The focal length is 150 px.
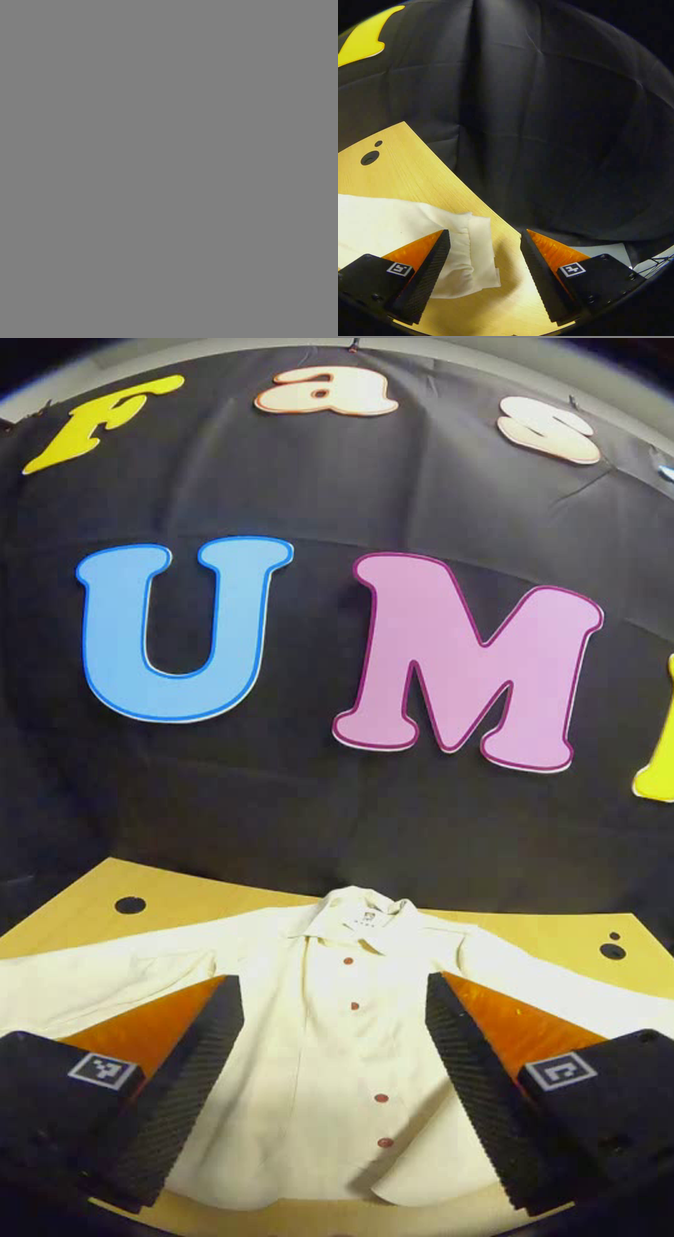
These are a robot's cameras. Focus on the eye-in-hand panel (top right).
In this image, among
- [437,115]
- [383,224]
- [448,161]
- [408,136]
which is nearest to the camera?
[383,224]

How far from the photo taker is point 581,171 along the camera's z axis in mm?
439

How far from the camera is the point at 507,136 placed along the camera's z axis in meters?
0.497

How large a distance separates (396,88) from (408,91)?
0.160 feet

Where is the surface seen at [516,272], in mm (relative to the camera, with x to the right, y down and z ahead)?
(17, 126, 123)

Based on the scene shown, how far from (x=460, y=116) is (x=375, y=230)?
0.555 meters

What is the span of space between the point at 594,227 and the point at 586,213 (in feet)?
0.326

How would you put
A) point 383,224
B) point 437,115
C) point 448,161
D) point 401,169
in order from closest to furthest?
point 383,224 → point 401,169 → point 437,115 → point 448,161

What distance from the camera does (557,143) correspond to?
0.435 m

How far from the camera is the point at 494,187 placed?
608mm

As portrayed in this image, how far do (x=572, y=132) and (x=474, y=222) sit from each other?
38.2 cm

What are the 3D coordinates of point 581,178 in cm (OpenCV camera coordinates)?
(25.0, 3.7, 44.8)

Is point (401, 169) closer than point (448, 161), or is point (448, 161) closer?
point (401, 169)

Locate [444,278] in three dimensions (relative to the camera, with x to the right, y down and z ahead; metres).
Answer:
(-0.057, 0.128, 0.102)

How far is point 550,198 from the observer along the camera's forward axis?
54.0 centimetres

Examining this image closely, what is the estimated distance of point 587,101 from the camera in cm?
32.9

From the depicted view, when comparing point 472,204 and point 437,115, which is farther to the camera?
point 437,115

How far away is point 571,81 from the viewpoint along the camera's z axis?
0.321 m

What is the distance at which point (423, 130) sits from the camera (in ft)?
1.604

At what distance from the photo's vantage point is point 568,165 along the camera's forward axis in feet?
1.485

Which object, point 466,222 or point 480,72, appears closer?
point 466,222

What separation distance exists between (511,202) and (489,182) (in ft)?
0.455

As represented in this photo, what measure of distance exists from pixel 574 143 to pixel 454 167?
54.3cm
